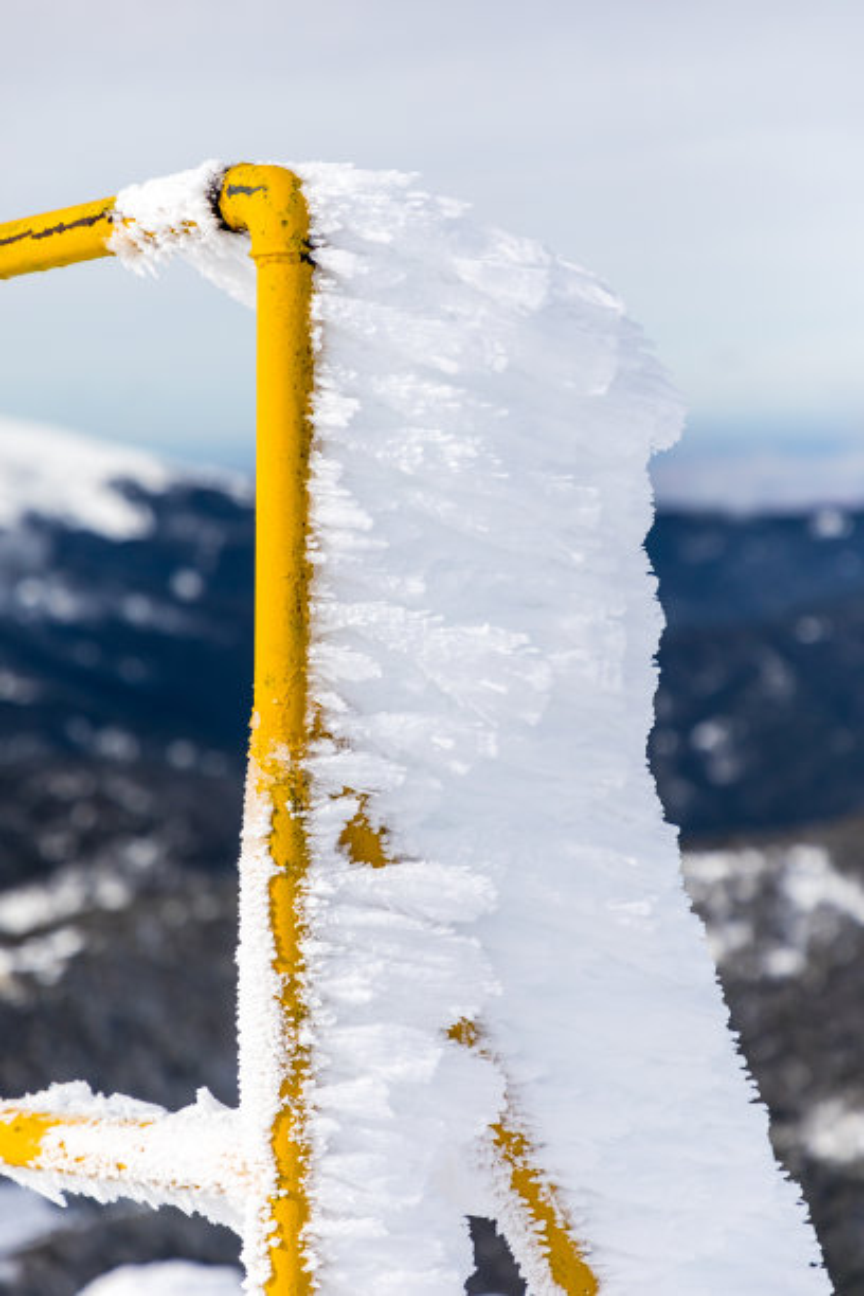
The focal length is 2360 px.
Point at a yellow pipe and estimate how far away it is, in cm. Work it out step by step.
Position in the image: (280, 649)
Opposite edges: (272, 174), (297, 1292)
Apparent size = √((297 − 272)² + (1292 − 174)²) = 1118 px
Real size ≈ 93.0 cm
Distance from the camera = focal length × real size / apparent size = 2360 × 93.0 / 1118 = 196.3 cm
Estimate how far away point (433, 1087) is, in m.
1.956
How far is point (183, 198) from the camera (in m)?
2.030
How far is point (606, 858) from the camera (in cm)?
202.7
